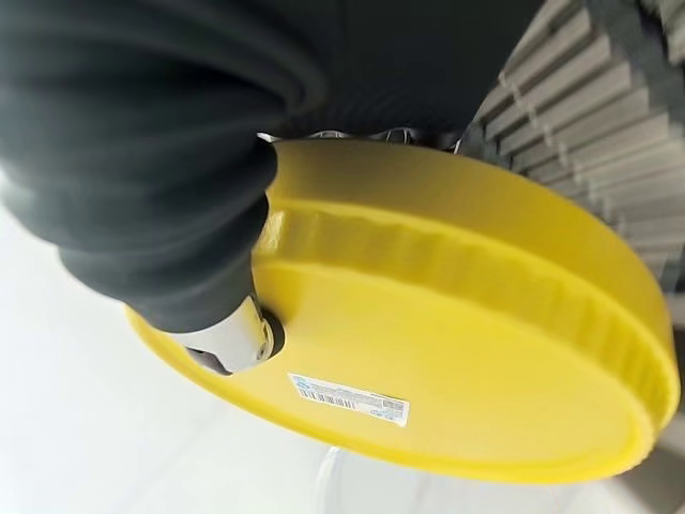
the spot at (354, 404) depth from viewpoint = 18 cm.
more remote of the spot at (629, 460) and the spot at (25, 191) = The spot at (629, 460).
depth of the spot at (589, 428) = 13 cm.
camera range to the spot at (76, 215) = 5 cm.
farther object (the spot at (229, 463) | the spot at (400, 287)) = The spot at (229, 463).
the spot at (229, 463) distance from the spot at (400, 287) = 57 cm.
